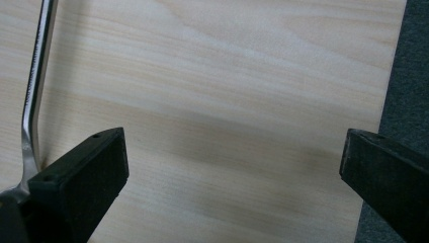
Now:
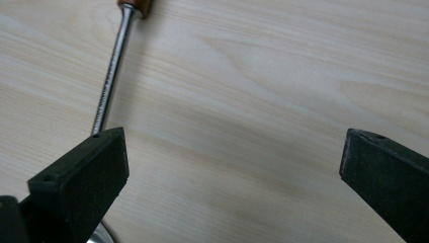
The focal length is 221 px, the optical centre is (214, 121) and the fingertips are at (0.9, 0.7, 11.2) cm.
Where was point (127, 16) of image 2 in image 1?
out of view
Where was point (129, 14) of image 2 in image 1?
out of view
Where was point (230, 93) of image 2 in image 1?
[171, 44]
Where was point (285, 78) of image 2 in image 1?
[228, 21]
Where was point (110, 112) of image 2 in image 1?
[44, 83]
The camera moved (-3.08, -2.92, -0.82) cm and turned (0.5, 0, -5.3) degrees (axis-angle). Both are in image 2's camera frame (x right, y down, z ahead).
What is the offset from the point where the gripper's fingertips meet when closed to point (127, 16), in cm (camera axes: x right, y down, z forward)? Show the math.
Same point in image 1: out of view, so can't triangulate
Depth ≈ 13.6 cm
Right of the camera = (x − centre x) × depth ÷ focal length = (127 − 214) × 13.6 ÷ 221 = -5.4 cm
Down from the camera = (y − centre y) × depth ÷ focal length = (16 − 121) × 13.6 ÷ 221 = -6.5 cm
Offset = (right, down, depth) − fingertips = (-5.4, -6.5, 13.6) − (0.9, 0.7, 11.2) = (-6.3, -7.2, 2.4) cm
If I closed now, would that point be between the fingertips? no
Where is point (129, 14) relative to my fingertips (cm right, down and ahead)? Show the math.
Same point in image 1: out of view, so can't triangulate
Depth ≈ 13.5 cm
Right of the camera = (x − centre x) × depth ÷ focal length = (129 − 214) × 13.5 ÷ 221 = -5.2 cm
Down from the camera = (y − centre y) × depth ÷ focal length = (14 − 121) × 13.5 ÷ 221 = -6.5 cm
Offset = (right, down, depth) − fingertips = (-5.2, -6.5, 13.5) − (0.9, 0.7, 11.2) = (-6.1, -7.2, 2.3) cm
If I closed now, would that point be between the fingertips? no
